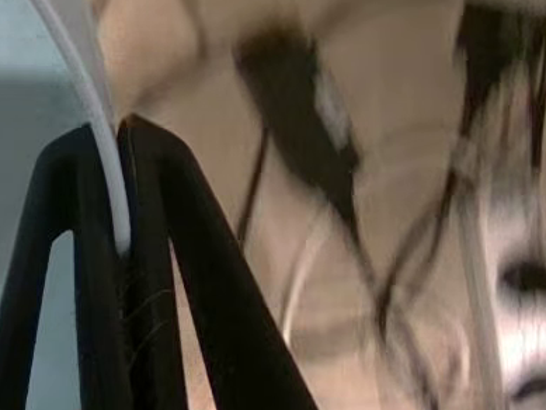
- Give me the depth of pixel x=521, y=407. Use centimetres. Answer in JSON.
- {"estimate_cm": 86.6}
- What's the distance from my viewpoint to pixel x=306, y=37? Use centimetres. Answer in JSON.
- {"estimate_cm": 64.1}
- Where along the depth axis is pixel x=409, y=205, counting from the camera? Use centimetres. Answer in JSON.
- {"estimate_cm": 76.6}
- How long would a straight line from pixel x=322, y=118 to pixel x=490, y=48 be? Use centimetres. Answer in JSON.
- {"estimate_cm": 14.9}
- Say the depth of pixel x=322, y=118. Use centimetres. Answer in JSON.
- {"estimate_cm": 66.2}
